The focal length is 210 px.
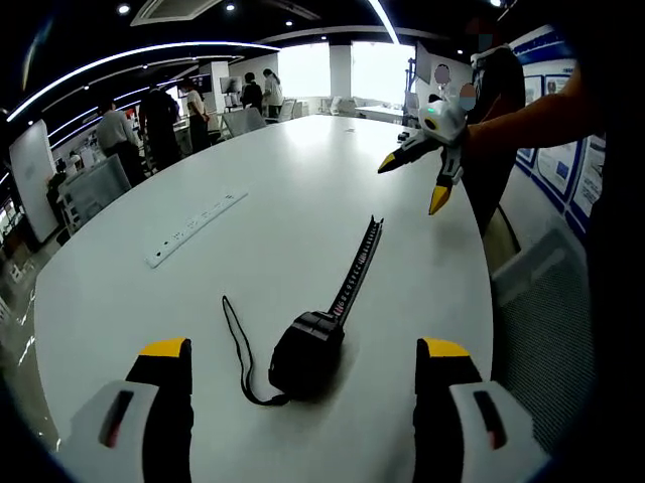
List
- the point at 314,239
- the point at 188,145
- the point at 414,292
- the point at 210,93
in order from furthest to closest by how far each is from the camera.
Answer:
1. the point at 210,93
2. the point at 188,145
3. the point at 314,239
4. the point at 414,292

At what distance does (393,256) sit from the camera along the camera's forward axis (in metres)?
0.331

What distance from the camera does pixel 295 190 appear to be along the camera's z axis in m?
0.500

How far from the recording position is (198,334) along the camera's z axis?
8.73 inches

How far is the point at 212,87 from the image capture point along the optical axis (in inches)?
149.47

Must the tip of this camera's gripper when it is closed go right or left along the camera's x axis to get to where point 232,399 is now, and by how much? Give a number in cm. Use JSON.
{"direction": "left", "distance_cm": 9.2}

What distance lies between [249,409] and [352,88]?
6267 millimetres

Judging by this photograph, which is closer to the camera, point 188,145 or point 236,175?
point 236,175

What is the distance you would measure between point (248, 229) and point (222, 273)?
10.9 centimetres

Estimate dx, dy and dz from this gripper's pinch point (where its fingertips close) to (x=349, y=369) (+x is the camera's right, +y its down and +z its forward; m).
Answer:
(0.032, 0.078, 0.084)

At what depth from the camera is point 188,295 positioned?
0.266 m

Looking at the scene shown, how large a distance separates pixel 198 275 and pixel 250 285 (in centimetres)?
9.4

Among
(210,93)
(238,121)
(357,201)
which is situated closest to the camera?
(357,201)

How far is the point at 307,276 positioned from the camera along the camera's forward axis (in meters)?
0.300

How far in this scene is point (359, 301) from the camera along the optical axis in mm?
268

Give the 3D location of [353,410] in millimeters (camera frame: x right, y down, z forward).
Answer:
(37, 169, 164)

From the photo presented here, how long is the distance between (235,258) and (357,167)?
47.3cm

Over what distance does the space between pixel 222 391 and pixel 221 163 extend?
732mm

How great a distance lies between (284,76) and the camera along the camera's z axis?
482.9cm

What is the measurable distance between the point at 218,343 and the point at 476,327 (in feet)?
1.129

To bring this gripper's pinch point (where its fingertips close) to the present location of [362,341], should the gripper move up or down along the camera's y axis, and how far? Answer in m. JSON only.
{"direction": "down", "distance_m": 0.055}

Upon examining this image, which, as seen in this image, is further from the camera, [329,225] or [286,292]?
[329,225]

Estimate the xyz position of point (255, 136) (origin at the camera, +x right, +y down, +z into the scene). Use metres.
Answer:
(-0.329, -0.582, 1.015)

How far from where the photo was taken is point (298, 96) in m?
5.111

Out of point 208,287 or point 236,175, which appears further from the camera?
point 236,175

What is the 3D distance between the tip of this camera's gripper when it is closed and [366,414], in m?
0.131

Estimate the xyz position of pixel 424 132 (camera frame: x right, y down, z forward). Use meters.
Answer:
(0.198, -0.204, 0.313)
